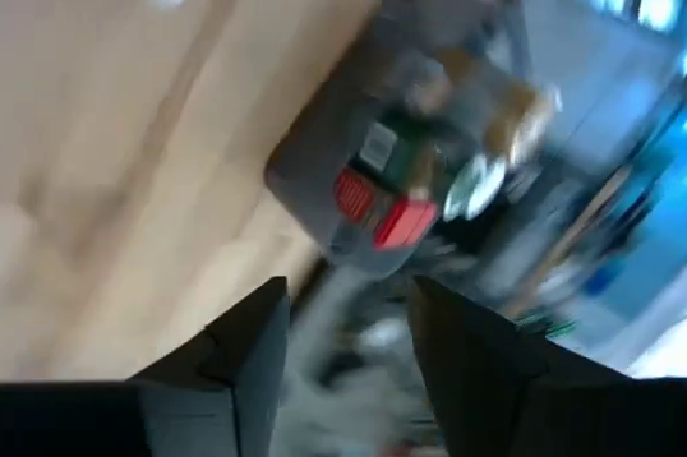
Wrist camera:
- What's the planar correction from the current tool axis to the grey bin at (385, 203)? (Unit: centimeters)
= 3.7 to the right; 3.5 down
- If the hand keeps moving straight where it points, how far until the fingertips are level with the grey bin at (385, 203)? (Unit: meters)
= 0.195
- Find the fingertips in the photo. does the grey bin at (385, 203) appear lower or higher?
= higher
